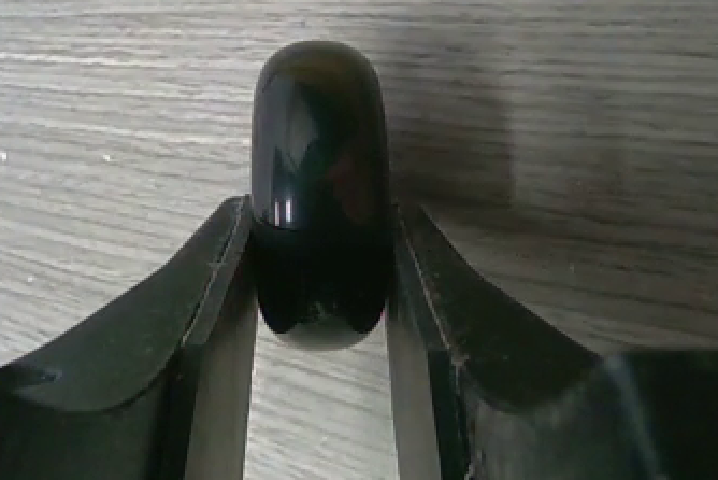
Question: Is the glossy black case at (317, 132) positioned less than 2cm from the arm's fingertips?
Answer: Nope

